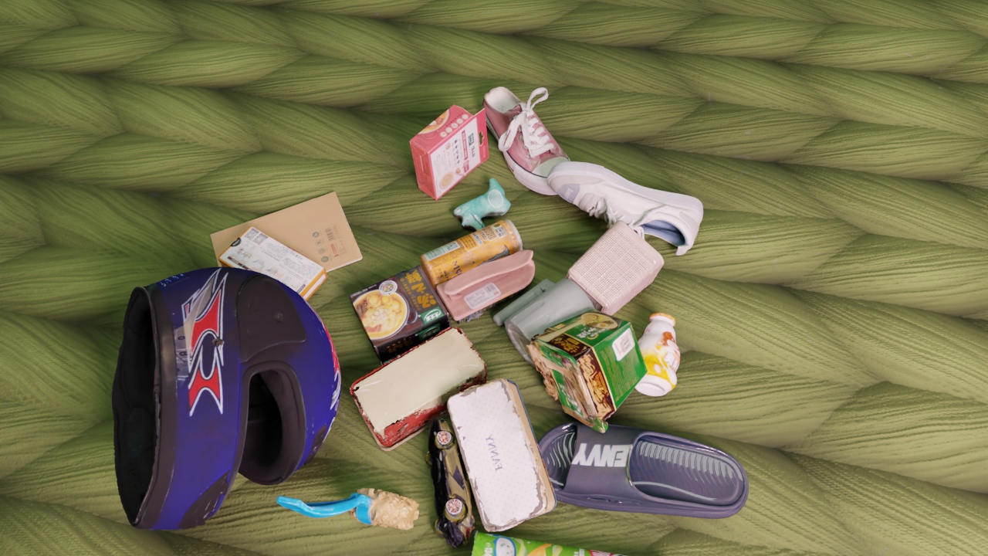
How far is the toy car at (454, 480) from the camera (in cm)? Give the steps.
Opposite edges: (443, 415), (457, 548)
Real span across the line of sight ≈ 16.3 cm
Apparent span = sqrt((457 - 443)^2 + (548 - 415)^2) = 134 px
Focal length ≈ 710 px
Depth = focal length * real span / apparent span = 710 * 16.3 / 134 = 86.4 cm
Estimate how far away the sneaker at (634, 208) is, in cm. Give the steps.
Opposite edges: (554, 167), (698, 232)
Real span across the line of sight ≈ 23.8 cm
Apparent span = sqrt((698 - 554)^2 + (232 - 167)^2) = 158 px
Depth = focal length * real span / apparent span = 710 * 23.8 / 158 = 106.9 cm
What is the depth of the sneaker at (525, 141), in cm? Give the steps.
Opposite edges: (510, 90), (541, 194)
Real span across the line of sight ≈ 17.8 cm
Apparent span = sqrt((541 - 510)^2 + (194 - 90)^2) = 109 px
Depth = focal length * real span / apparent span = 710 * 17.8 / 109 = 115.9 cm
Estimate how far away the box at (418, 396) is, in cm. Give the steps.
Opposite edges: (364, 420), (479, 353)
Real span across the line of sight ≈ 17.4 cm
Apparent span = sqrt((479 - 364)^2 + (420 - 353)^2) = 133 px
Depth = focal length * real span / apparent span = 710 * 17.4 / 133 = 92.9 cm
